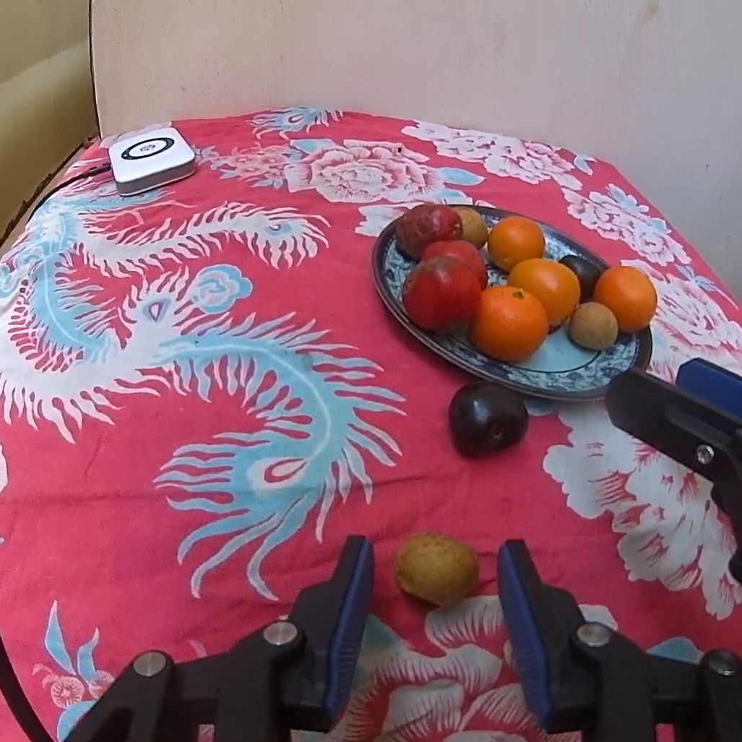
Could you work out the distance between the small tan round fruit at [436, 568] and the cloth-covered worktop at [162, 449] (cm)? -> 10.3 cm.
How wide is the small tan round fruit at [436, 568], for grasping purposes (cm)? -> 2.5 cm.
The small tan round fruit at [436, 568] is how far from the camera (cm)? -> 11.9 cm.
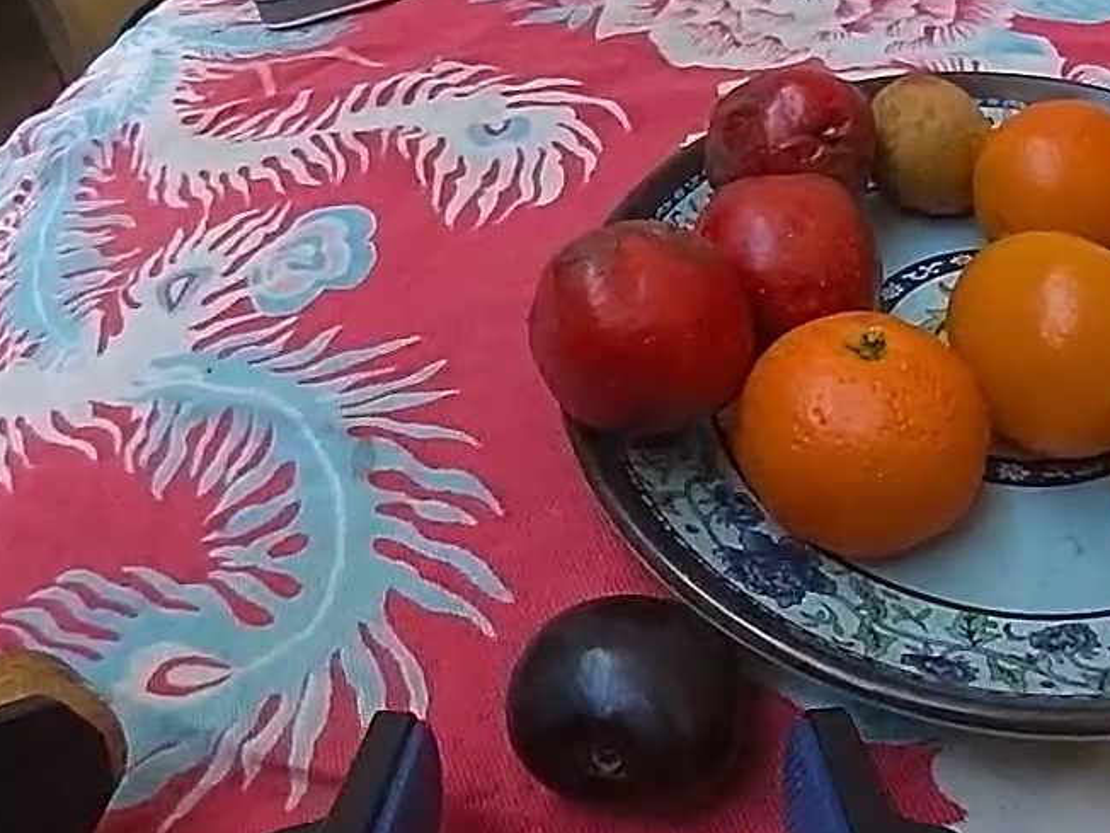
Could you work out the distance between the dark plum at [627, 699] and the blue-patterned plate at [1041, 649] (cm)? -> 5.4 cm.
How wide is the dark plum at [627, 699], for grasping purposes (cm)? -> 2.9 cm.
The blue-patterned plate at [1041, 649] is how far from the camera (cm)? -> 12.6 cm.
